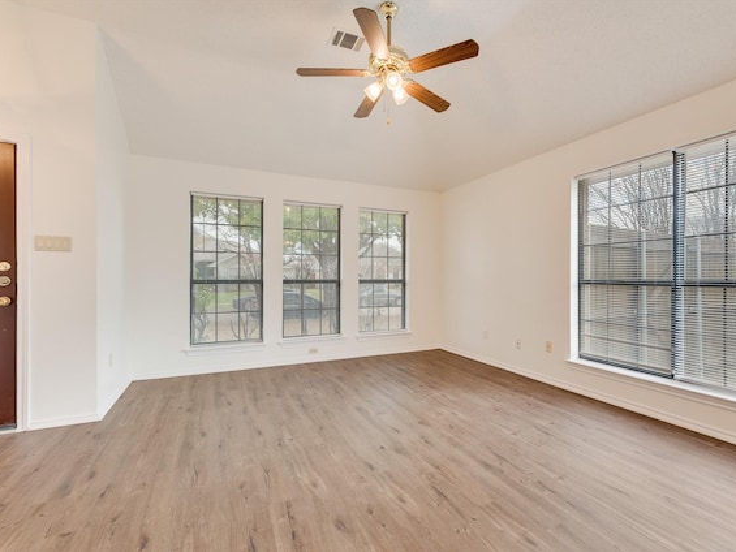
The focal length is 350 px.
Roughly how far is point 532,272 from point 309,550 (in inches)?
143

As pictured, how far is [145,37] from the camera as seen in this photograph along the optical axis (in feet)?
9.78

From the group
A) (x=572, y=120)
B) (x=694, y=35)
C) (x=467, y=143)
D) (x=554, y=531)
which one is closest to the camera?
(x=554, y=531)

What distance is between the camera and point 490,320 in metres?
4.79

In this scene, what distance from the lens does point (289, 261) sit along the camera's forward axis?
5.02 metres

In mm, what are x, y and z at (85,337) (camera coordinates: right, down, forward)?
(-2336, 514, 3058)

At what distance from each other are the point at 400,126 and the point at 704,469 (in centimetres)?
399

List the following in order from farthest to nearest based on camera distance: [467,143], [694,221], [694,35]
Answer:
[467,143], [694,221], [694,35]

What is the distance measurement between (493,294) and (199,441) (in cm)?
374

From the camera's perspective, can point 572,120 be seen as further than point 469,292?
No

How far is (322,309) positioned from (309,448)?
2.79 m

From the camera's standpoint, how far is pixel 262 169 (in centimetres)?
474

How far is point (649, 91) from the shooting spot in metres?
2.79

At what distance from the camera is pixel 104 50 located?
3.11m

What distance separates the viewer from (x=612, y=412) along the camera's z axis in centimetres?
307

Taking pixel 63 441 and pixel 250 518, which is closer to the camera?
pixel 250 518

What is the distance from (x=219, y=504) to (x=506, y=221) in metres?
4.16

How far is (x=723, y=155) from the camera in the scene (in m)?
2.63

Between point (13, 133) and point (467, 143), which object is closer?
point (13, 133)

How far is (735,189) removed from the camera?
2563 millimetres

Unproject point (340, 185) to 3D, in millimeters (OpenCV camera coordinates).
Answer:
(-387, -1333, 5204)

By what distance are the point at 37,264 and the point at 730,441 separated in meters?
5.47

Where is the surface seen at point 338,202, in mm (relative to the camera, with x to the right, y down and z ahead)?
(-424, -1080, 5190)
